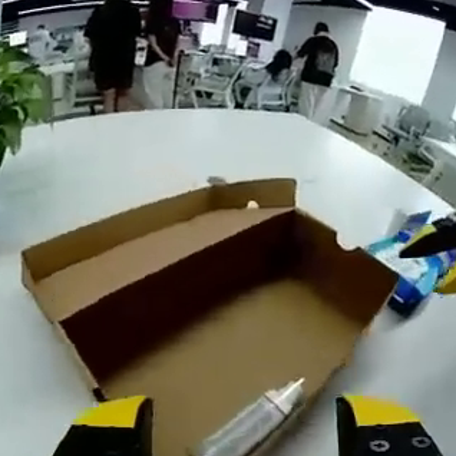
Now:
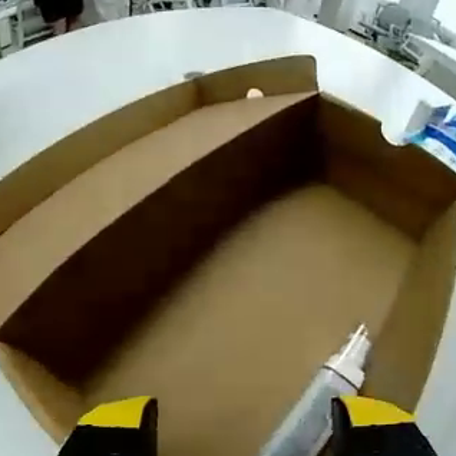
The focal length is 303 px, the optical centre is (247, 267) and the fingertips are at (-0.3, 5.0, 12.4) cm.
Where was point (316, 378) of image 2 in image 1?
[258, 403]
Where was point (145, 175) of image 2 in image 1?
[167, 255]
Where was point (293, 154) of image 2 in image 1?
[274, 252]
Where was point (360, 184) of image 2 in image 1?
[321, 278]
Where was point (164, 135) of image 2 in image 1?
[183, 228]
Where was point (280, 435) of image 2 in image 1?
[225, 435]
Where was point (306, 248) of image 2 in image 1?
[270, 321]
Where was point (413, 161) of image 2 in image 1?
[359, 262]
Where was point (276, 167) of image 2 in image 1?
[259, 261]
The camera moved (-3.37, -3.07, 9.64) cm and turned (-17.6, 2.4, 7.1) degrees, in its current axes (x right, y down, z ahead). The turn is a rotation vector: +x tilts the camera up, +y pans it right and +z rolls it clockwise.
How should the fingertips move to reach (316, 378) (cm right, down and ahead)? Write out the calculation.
In image 1: (258, 403)
Lens distortion: large, but it mostly cancels out here
Corrected for the turn = (258, 403) rotated by (17.6, -2.4, -7.1) degrees = (255, 301)
Parallax in y = 301 - 378 = -77 px
Pixels from centre = 301 - 267 = 34 px
Depth = (focal length * move down - pixels from centre * move ahead) / parallax = (303 * (-3.07) - 34 * 9.64) / (-77) = (-930.21 - 327.76) / (-77) = -1257.97 / (-77) = 16.3 cm
Right of the camera: about 4.0 cm
Down from the camera: about 6.4 cm
Offset = (right, down, depth) - fingertips = (4.0, 6.4, 16.3) - (-0.3, 5.0, 12.4) = (4.3, 1.4, 3.9) cm
Would the fingertips close on that exact spot? no
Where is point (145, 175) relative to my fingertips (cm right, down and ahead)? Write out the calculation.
In image 1: (167, 255)
Lens distortion: too large to triangulate
Depth by eye: about 16.2 cm
Right of the camera: about -5.9 cm
Down from the camera: about -5.3 cm
Offset = (right, down, depth) - fingertips = (-5.9, -5.3, 16.2) - (-0.3, 5.0, 12.4) = (-5.6, -10.3, 3.8) cm
Would the fingertips close on that exact spot? no
